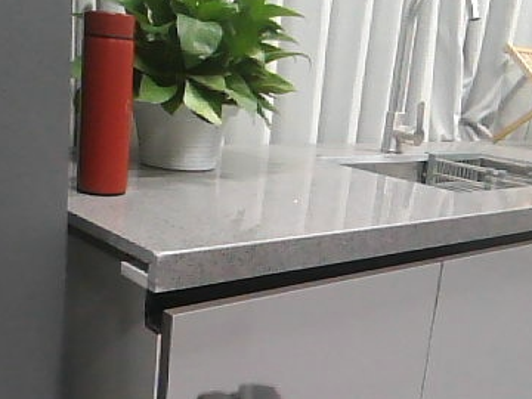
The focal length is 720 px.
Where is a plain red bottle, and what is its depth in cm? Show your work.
Pixel: (107, 31)
Edges: (102, 194), (109, 14)
Size in pixels = √((109 − 102)² + (194 − 14)²) = 180 px
Physical size ≈ 22.0 cm
Distance from the camera = focal length × physical size / size in pixels = 720 × 22.0 / 180 = 88.0 cm
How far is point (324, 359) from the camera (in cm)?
90.7
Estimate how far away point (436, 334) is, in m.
1.034
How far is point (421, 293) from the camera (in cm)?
99.2
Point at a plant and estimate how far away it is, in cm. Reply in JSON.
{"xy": [209, 39], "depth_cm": 102.7}
